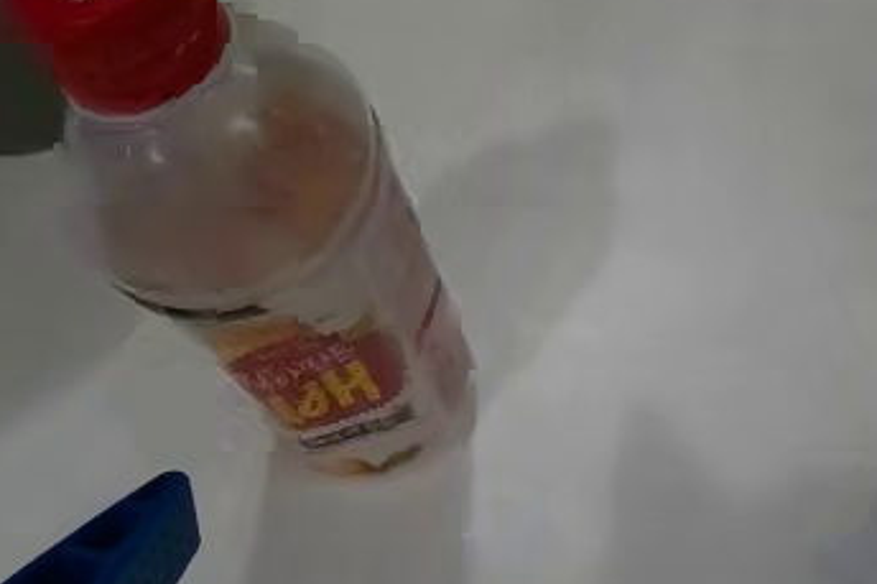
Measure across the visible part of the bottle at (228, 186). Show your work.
True size ≈ 6.3 cm
Edges: (91, 244), (376, 125)
Size in the image = √((376 - 91)² + (244 - 125)²) = 309 px
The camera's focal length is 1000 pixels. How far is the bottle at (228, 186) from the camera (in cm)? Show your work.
Depth = focal length × true size / size in the image = 1000 × 6.3 / 309 = 20.4 cm
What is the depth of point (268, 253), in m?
0.202
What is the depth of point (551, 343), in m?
0.351
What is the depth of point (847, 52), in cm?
40.5
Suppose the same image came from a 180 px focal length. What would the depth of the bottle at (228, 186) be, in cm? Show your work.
Depth = focal length × true size / size in the image = 180 × 6.3 / 309 = 3.7 cm
